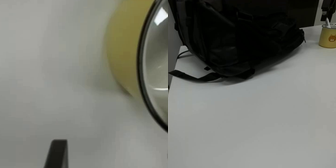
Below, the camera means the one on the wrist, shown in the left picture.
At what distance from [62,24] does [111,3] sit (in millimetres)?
38

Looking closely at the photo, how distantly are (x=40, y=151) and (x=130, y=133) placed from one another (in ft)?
0.237

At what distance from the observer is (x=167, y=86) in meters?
0.239

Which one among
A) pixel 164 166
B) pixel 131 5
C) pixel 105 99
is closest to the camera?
pixel 131 5

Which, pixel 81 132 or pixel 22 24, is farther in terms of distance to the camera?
pixel 81 132

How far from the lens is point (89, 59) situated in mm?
240

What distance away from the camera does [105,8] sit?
9.24 inches

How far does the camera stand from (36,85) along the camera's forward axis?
0.238 metres

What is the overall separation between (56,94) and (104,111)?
0.039 metres

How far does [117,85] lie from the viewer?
248 mm

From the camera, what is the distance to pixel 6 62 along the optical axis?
0.756 ft

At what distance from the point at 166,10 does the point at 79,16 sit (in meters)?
0.060

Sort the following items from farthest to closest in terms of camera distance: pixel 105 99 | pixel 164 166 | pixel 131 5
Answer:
pixel 164 166 → pixel 105 99 → pixel 131 5

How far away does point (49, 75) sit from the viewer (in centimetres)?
23.8

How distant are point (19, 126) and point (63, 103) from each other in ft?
0.118

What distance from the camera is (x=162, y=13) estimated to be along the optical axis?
0.234 m

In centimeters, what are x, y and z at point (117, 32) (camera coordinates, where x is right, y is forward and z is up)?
(2.3, 22.9, 3.5)

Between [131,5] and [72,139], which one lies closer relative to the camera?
[131,5]

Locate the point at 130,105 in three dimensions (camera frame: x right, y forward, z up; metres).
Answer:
(0.036, 0.254, -0.017)

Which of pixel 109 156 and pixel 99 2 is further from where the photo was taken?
pixel 109 156

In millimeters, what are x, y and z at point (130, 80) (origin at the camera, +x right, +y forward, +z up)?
(32, 225, 2)

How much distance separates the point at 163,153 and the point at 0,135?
131 mm

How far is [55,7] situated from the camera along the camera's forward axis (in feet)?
0.751
